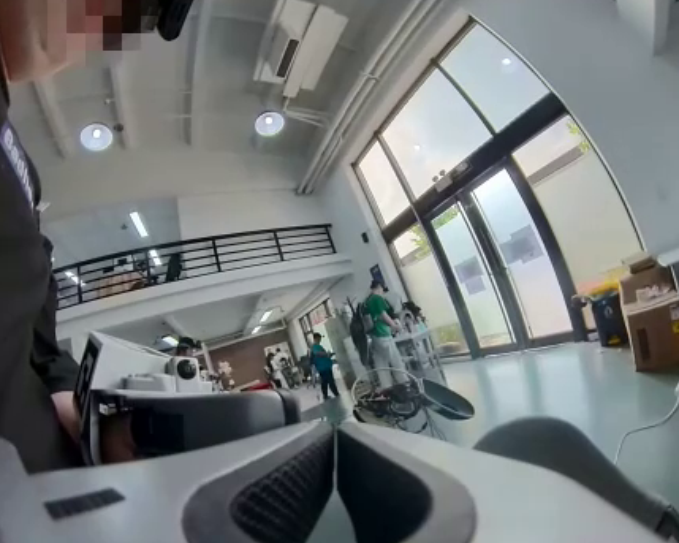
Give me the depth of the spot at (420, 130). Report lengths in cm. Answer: 355.2
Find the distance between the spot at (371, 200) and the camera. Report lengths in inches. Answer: 182.0
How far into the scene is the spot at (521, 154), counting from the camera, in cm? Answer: 241.8
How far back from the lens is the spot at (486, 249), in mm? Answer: 2919
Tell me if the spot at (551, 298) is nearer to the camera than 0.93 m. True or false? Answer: false
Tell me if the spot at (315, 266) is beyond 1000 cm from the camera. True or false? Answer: false
